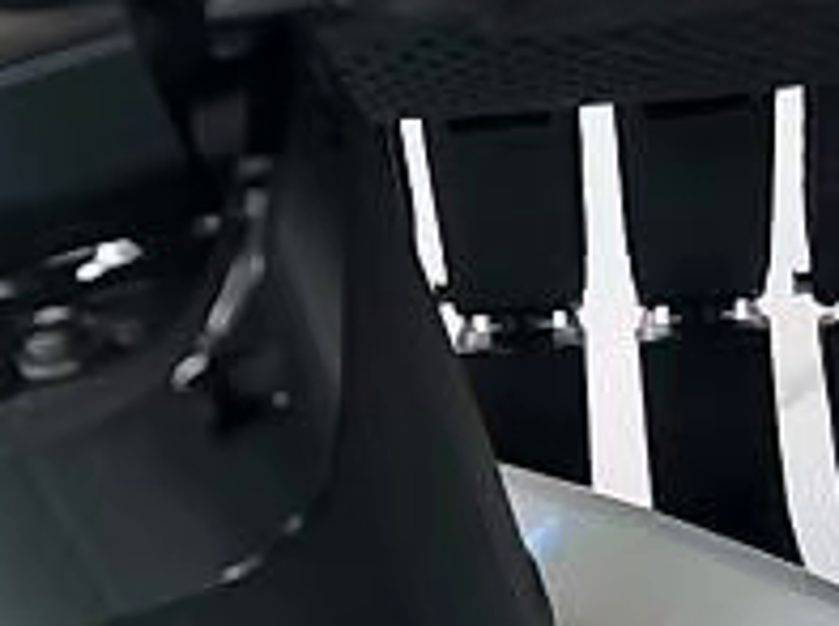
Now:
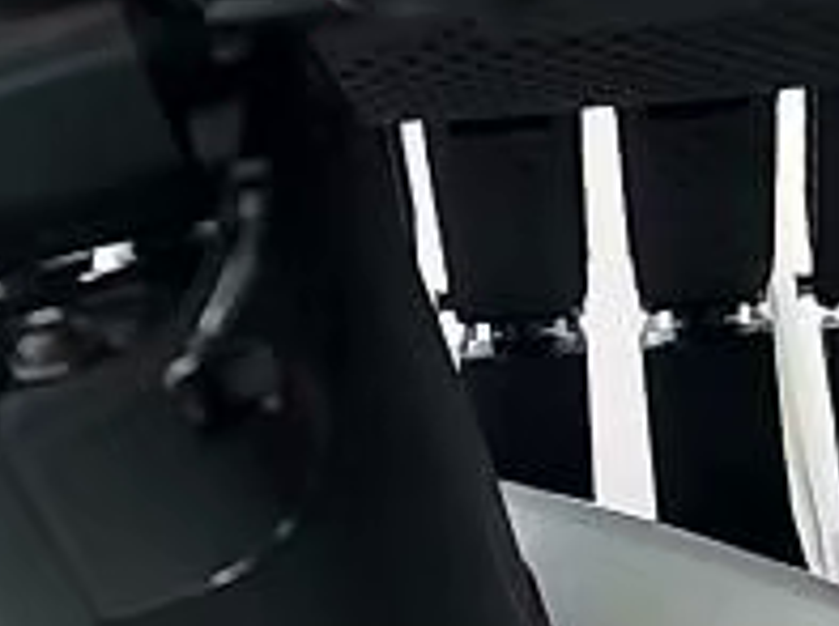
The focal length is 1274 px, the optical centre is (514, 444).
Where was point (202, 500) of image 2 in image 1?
on the gripper
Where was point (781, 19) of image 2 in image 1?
on the gripper
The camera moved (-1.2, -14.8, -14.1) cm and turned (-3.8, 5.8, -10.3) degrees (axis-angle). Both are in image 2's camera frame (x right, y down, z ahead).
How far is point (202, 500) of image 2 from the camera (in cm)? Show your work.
In image 1: it moves with the camera, so can't triangulate
Depth ≈ 5.7 cm
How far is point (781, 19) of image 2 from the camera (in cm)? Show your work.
In image 1: it moves with the camera, so can't triangulate
Depth ≈ 8.3 cm
